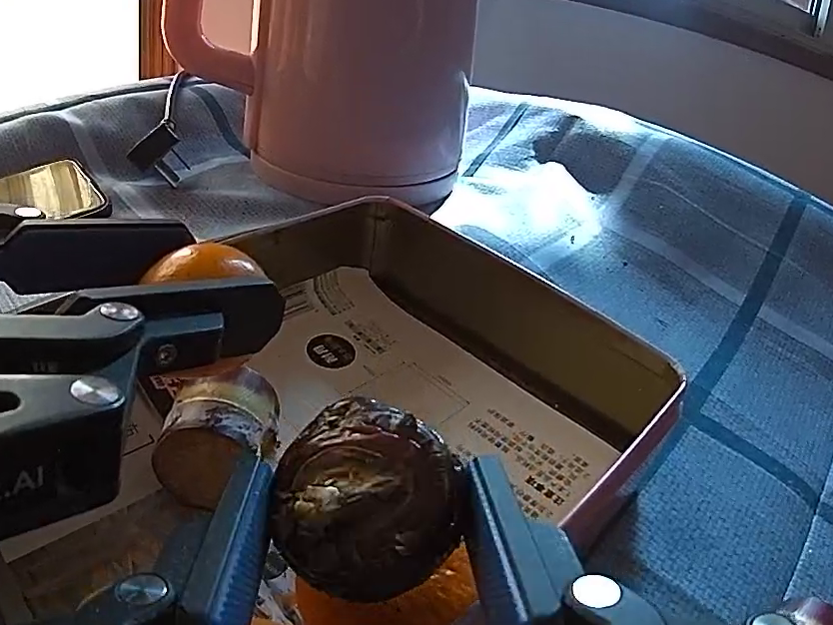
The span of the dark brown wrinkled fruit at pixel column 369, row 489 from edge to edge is 1.4 in.
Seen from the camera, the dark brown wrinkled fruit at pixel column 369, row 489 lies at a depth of 4.1 in.
